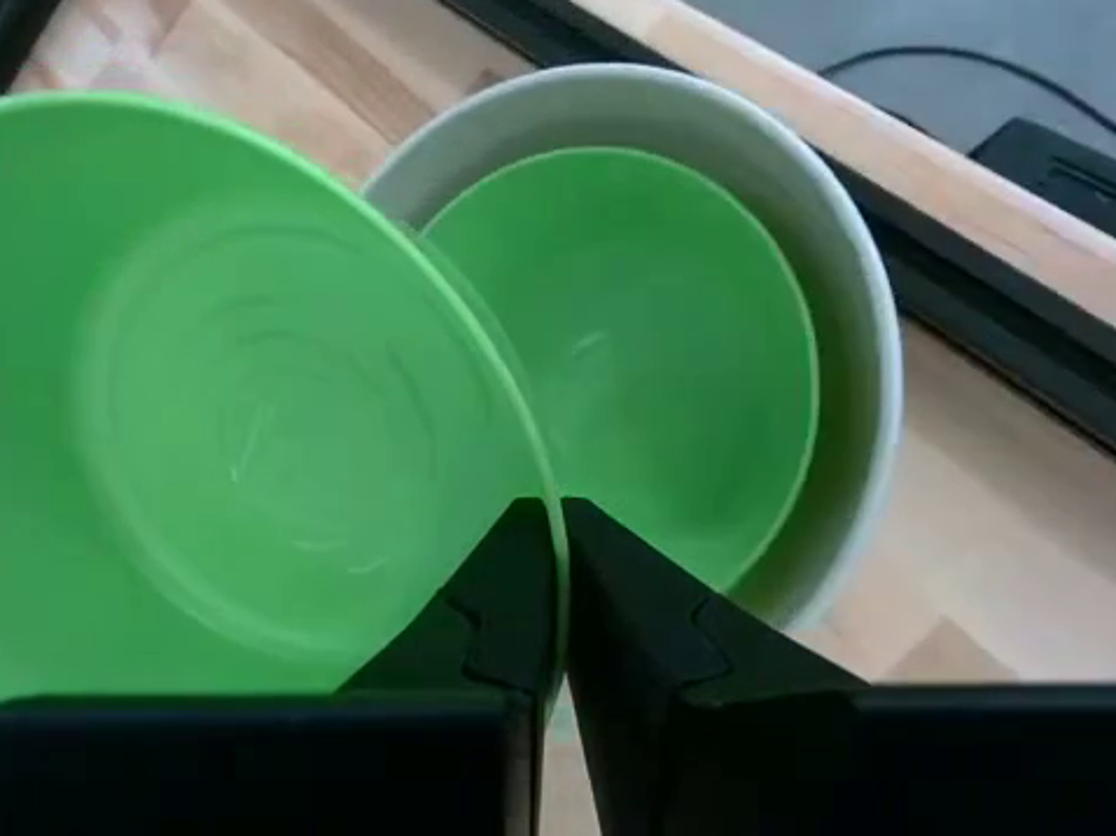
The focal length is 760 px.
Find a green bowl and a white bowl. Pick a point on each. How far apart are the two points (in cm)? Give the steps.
Green bowl: pixel (629, 274), depth: about 20.9 cm
White bowl: pixel (608, 103), depth: about 17.2 cm
Difference across the image: about 3.4 cm
Depth difference = 20.9 - 17.2 = 3.7 cm
Straight-line distance = sqrt(difference across the image^2 + depth difference^2) = sqrt(3.4^2 + 3.7^2) = 5.0 cm
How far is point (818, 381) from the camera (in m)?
0.152
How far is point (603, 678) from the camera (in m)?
0.081
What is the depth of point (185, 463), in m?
0.145
